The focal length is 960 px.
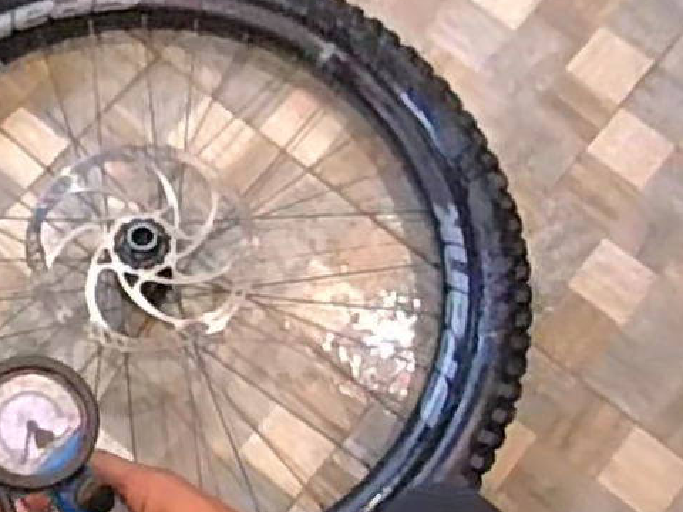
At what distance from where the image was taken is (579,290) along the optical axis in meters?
0.972

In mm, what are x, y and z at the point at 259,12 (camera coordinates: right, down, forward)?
(-87, -240, 979)

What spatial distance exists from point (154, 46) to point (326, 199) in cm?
24.2

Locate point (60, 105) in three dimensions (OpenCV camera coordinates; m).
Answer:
(-0.284, -0.149, 0.946)

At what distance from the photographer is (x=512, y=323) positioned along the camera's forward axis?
869 mm

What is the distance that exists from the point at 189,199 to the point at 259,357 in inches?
6.59

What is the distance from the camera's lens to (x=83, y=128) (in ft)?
3.087

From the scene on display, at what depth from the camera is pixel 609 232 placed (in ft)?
3.287

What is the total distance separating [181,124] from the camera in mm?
958

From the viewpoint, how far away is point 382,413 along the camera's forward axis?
2.951 feet

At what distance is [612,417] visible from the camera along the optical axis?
3.047 ft

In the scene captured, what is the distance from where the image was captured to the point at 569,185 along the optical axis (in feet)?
3.347

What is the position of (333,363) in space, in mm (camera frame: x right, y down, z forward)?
(-11, 104, 913)

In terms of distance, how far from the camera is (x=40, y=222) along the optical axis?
0.829 meters
